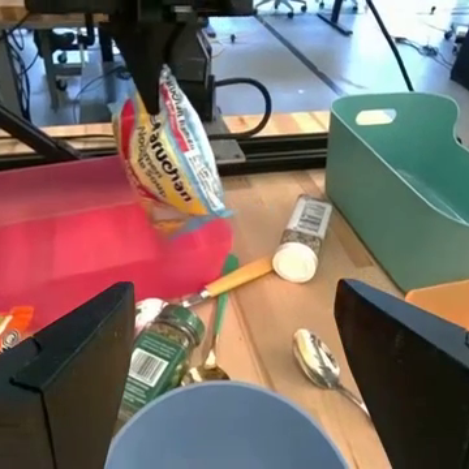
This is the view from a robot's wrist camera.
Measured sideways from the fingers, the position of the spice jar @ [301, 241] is nine centimetres right.
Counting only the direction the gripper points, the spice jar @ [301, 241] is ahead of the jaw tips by thirty-one centimetres.
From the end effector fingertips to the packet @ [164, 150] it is twenty-five centimetres.
